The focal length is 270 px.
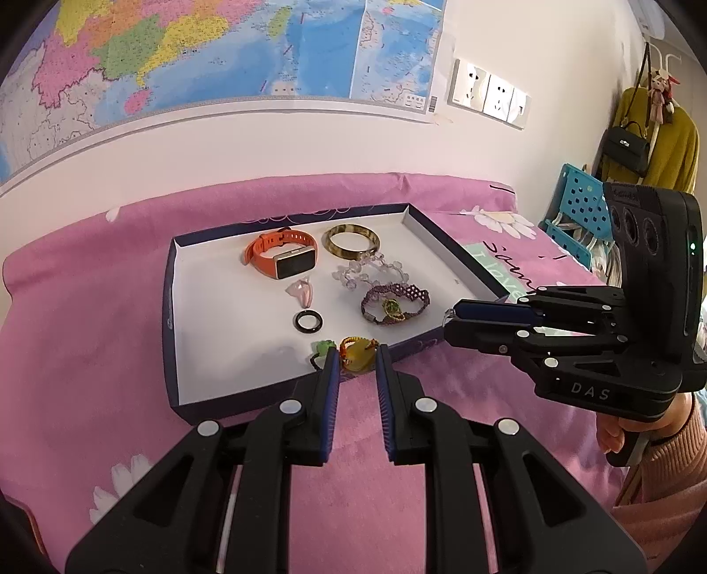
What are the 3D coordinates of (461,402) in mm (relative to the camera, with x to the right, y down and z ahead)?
(81, 90, 184)

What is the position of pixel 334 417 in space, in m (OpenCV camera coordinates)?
(-0.007, 0.046, 0.087)

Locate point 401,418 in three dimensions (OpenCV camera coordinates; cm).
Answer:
(1.4, 4.1, 7.6)

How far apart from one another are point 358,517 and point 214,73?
425mm

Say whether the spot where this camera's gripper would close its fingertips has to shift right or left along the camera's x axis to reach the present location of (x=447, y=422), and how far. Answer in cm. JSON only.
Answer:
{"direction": "right", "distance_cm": 2.7}

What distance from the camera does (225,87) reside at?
0.229 m

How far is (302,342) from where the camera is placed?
8.02 inches

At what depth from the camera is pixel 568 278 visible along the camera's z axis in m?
0.345

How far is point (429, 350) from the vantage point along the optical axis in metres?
0.217

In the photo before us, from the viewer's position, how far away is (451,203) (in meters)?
0.480

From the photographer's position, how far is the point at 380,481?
13.5 centimetres

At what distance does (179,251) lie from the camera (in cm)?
23.9

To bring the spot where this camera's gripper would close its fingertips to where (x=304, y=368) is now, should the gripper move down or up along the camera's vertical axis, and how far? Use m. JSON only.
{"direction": "down", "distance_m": 0.026}

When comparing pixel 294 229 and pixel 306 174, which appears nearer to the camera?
pixel 294 229

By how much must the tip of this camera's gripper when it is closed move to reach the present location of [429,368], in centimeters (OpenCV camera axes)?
(5.9, 3.2, 7.4)

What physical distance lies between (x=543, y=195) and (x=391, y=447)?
902mm

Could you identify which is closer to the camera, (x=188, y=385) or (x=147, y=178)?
(x=188, y=385)

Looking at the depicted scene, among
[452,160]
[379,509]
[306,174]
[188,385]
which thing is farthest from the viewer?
[452,160]

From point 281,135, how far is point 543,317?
34.5cm

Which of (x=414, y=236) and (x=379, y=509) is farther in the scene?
(x=414, y=236)

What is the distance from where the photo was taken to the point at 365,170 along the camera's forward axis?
393mm

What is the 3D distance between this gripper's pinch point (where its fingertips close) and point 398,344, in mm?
59

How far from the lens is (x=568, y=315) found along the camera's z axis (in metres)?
0.138

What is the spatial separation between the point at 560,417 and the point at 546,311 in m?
0.118

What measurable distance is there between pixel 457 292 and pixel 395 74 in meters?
0.316

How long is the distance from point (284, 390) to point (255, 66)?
1.111 feet

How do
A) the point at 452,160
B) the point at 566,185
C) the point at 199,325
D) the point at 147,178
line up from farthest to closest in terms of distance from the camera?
the point at 566,185 > the point at 452,160 > the point at 147,178 > the point at 199,325
